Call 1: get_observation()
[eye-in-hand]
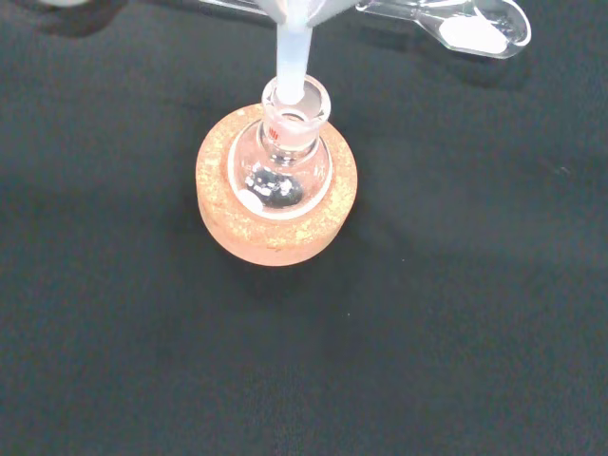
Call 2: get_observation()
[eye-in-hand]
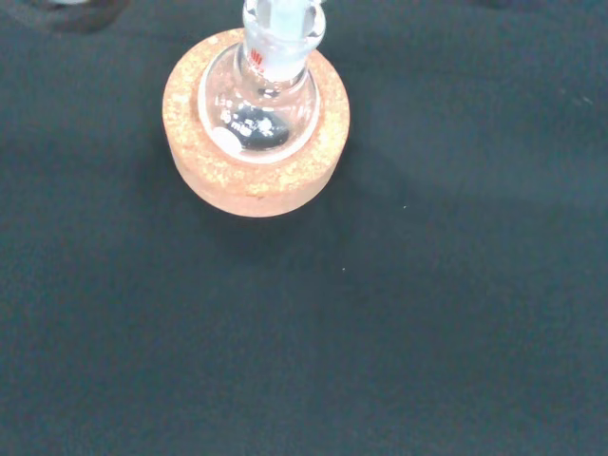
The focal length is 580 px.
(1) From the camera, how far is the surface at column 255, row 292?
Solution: About 25.2 centimetres
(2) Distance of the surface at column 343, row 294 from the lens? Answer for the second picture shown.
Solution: About 25.7 centimetres
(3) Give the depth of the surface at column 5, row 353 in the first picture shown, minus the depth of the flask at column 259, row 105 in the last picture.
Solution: 3.7 centimetres
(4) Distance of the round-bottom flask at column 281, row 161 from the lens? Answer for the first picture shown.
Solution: About 25.3 centimetres
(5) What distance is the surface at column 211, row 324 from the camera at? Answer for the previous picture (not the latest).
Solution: About 27.9 centimetres
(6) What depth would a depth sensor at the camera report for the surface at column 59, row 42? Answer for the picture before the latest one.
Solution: About 31.9 centimetres
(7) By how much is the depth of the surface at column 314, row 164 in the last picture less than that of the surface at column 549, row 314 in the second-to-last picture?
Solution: 6.8 centimetres
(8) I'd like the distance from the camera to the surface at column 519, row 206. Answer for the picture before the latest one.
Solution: About 32.8 centimetres
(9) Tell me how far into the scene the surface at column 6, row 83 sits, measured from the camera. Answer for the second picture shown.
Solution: About 26.4 centimetres
